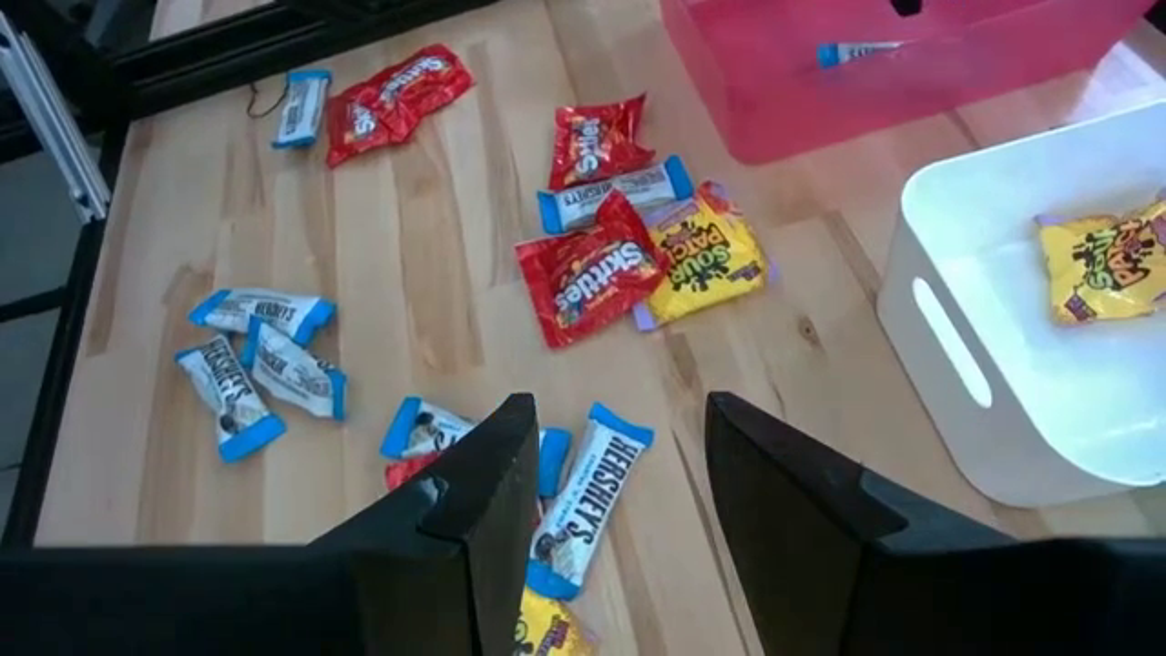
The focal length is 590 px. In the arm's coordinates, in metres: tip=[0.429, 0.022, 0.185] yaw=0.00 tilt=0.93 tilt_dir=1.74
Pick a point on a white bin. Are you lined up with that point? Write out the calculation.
White bin: pixel (1043, 392)
Where the gripper would land if lowered straight down: (693, 577)
Offset right in the image ≈ 0.166 m
Offset up in the image ≈ 0.073 m
Image right, in the arm's axes = (cos(yaw), sin(yaw)) = (cos(0.00), sin(0.00)) = (1.000, 0.000)
Image up, in the arm's axes = (-sin(yaw), cos(yaw)) = (0.000, 1.000)
Move = offset right * image right + offset up * image up = 0.166 * (1.000, 0.000) + 0.073 * (0.000, 1.000) = (0.166, 0.073) m
Goal = tip + move = (0.429, 0.022) + (0.166, 0.073) = (0.595, 0.095) m
Length of the move = sqrt(0.166^2 + 0.073^2) = 0.181 m
Lined up (within 0.02 m)? 0.181 >= 0.02, so no
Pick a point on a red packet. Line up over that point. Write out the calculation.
Red packet: pixel (593, 272)
Where the gripper would land if lowered straight down: (693, 577)
Offset right in the image ≈ -0.039 m
Offset up in the image ≈ 0.155 m
Image right, in the arm's axes = (cos(yaw), sin(yaw)) = (cos(0.00), sin(0.00)) = (1.000, 0.000)
Image up, in the arm's axes = (-sin(yaw), cos(yaw)) = (0.000, 1.000)
Move = offset right * image right + offset up * image up = -0.039 * (1.000, 0.000) + 0.155 * (0.000, 1.000) = (-0.039, 0.155) m
Goal = tip + move = (0.429, 0.022) + (-0.039, 0.155) = (0.390, 0.177) m
Length of the move = sqrt((-0.039)^2 + 0.155^2) = 0.160 m
Already lined up (within 0.02 m)? 0.160 >= 0.02, so no
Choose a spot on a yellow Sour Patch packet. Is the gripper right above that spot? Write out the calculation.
Yellow Sour Patch packet: pixel (1103, 248)
Where the gripper would land if lowered straight down: (693, 577)
Offset right in the image ≈ 0.204 m
Offset up in the image ≈ 0.133 m
Image right, in the arm's axes = (cos(yaw), sin(yaw)) = (cos(0.00), sin(0.00)) = (1.000, 0.000)
Image up, in the arm's axes = (-sin(yaw), cos(yaw)) = (0.000, 1.000)
Move = offset right * image right + offset up * image up = 0.204 * (1.000, 0.000) + 0.133 * (0.000, 1.000) = (0.204, 0.133) m
Goal = tip + move = (0.429, 0.022) + (0.204, 0.133) = (0.633, 0.155) m
Length of the move = sqrt(0.204^2 + 0.133^2) = 0.244 m
Lined up (within 0.02 m)? 0.244 >= 0.02, so no
